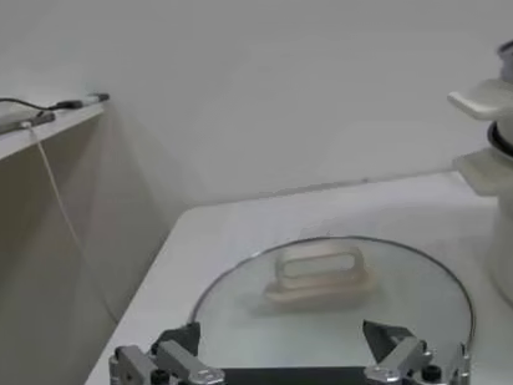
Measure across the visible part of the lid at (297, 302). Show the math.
True size ≈ 28.7 cm
Edge pixels: (197, 304), (468, 299)
Size in the image = √((468 − 197)² + (304 − 299)²) = 271 px
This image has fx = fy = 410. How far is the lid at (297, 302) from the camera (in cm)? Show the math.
Distance = focal length × true size / size in the image = 410 × 28.7 / 271 = 43.4 cm
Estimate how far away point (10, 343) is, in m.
0.955
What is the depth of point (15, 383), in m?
1.014
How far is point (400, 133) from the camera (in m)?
0.683
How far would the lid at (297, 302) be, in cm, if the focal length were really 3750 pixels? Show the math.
Distance = focal length × true size / size in the image = 3750 × 28.7 / 271 = 397.1 cm
